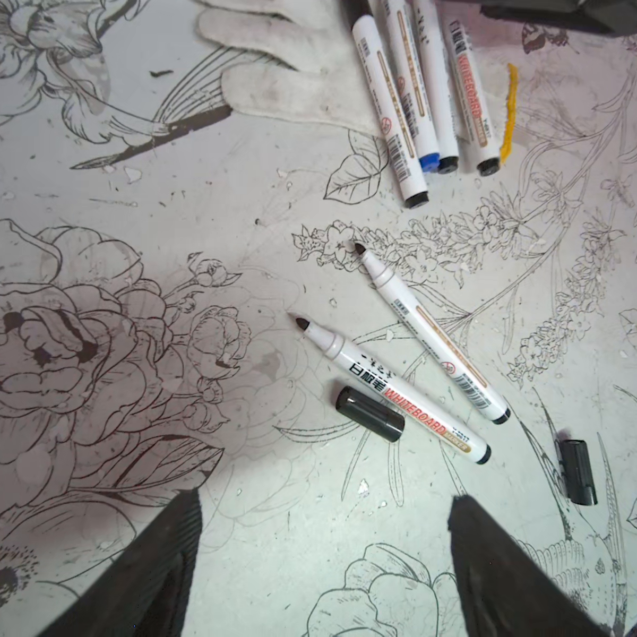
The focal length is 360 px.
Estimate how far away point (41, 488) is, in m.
0.14
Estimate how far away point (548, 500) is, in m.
0.22
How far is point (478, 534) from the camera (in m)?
0.09
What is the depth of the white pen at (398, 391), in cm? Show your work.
True size ~ 12.7 cm
Opposite edges: (295, 317), (489, 457)
Size in pixels = sqrt((489 - 295)**2 + (457 - 317)**2) = 239 px
Distance from the camera = focal length * true size / size in pixels = 360 * 12.7 / 239 = 19.1 cm
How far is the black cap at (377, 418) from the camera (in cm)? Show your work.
True size ~ 3.7 cm
Opposite edges: (338, 395), (402, 432)
Size in pixels = sqrt((402 - 338)**2 + (432 - 395)**2) = 74 px
Distance from the camera = focal length * true size / size in pixels = 360 * 3.7 / 74 = 18.0 cm
